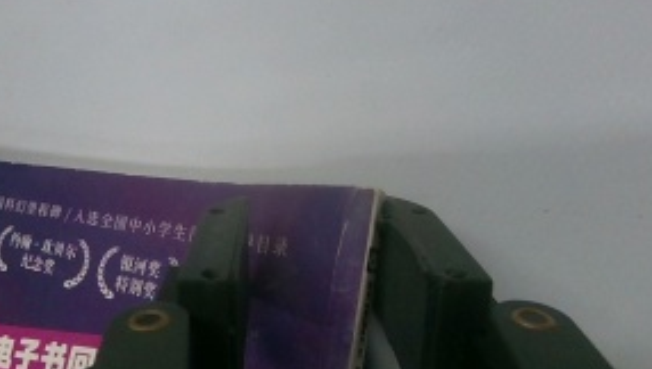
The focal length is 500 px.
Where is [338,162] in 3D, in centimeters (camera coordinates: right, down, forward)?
(0.3, -0.5, 12.2)

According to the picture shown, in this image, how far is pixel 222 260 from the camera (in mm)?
75

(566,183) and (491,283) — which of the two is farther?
(566,183)

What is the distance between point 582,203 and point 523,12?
1.76 inches

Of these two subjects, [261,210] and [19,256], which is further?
[19,256]

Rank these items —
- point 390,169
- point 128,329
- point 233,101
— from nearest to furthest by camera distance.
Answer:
point 128,329
point 390,169
point 233,101

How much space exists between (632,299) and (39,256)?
0.467 feet

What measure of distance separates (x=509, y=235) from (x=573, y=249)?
0.037 ft

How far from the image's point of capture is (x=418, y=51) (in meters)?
0.123

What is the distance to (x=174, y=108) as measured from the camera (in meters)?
0.144

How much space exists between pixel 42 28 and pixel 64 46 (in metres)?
0.018

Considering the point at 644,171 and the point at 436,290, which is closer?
the point at 436,290

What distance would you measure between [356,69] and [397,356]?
73 millimetres

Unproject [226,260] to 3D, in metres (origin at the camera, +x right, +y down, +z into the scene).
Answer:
(-0.015, 0.012, 0.075)

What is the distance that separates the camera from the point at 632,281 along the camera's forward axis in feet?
0.315

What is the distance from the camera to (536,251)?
4.03 inches

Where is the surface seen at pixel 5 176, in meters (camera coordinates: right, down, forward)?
(-0.100, -0.003, 0.145)

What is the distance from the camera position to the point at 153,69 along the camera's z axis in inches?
5.96

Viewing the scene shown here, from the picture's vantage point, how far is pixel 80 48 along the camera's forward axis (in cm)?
16.6

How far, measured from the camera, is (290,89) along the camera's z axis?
13.2 centimetres

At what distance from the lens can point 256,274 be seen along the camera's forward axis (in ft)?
0.310

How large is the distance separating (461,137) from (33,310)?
12.2 cm

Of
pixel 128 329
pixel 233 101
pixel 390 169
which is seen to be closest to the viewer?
pixel 128 329
